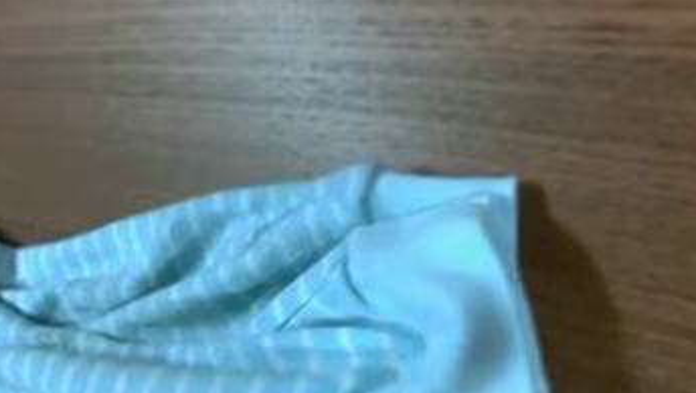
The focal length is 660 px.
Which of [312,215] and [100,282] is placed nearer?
[312,215]

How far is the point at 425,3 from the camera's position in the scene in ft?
0.558

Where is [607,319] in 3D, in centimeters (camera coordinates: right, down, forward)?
(5.9, 2.8, 14.7)

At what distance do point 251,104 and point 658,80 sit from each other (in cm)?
11.0

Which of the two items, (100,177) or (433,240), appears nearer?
(433,240)

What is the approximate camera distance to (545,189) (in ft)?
0.506

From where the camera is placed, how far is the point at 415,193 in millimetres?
161

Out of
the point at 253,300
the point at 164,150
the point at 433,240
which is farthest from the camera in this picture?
the point at 164,150

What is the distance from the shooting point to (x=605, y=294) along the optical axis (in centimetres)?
14.7

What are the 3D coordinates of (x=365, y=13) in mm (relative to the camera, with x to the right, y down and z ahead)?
(4, -48, 179)

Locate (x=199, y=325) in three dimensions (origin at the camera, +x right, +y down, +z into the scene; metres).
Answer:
(-0.044, 0.039, 0.193)

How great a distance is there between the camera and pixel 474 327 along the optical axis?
13.6cm

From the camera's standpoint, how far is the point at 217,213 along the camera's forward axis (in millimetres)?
199

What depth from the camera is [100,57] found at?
0.234 m

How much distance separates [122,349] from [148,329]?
0.011m

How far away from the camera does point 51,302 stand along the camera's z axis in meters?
0.229

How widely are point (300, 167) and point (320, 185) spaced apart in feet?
0.058

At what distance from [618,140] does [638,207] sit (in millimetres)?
15

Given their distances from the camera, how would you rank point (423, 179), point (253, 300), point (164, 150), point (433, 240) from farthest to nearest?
point (164, 150)
point (253, 300)
point (423, 179)
point (433, 240)

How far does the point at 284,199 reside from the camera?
0.186 m

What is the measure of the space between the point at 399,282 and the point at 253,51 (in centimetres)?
9.0

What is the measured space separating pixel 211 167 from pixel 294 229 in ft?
0.155

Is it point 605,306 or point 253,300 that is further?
point 253,300
